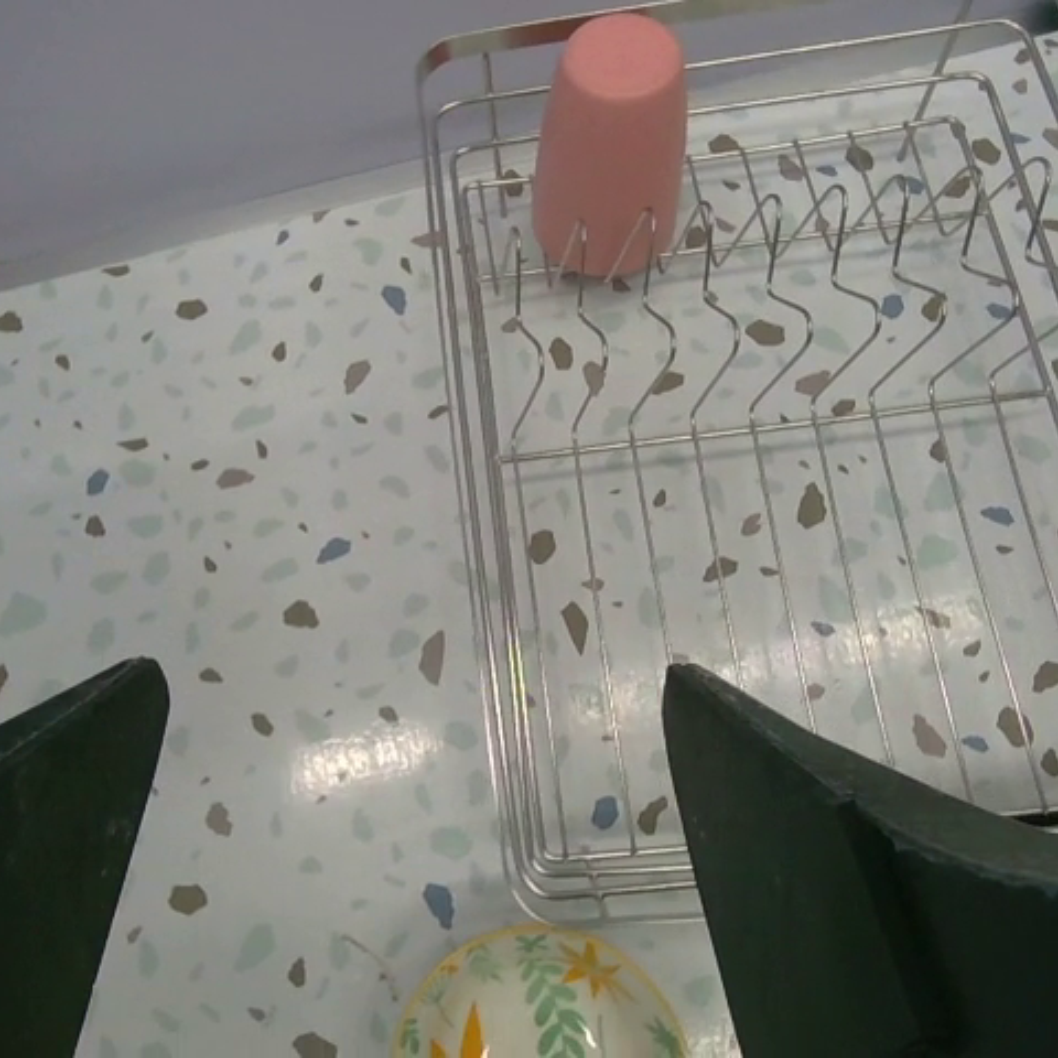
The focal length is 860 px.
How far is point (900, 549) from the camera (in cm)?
43.3
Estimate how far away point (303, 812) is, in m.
0.423
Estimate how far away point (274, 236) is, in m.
0.523
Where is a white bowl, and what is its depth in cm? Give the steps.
Pixel: (541, 990)
Endpoints: (417, 990), (657, 990)
Size in the image = 657 − 417 = 240 px
Real size ≈ 9.6 cm
Depth = focal length × real size / size in the image = 860 × 9.6 / 240 = 34.4 cm
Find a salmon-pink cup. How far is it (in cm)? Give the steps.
Pixel: (613, 120)
Endpoints: (540, 136), (683, 151)
Size in the image = √((683 − 540)² + (151 − 136)²) = 144 px
Real size ≈ 6.7 cm
Depth = focal length × real size / size in the image = 860 × 6.7 / 144 = 40.0 cm
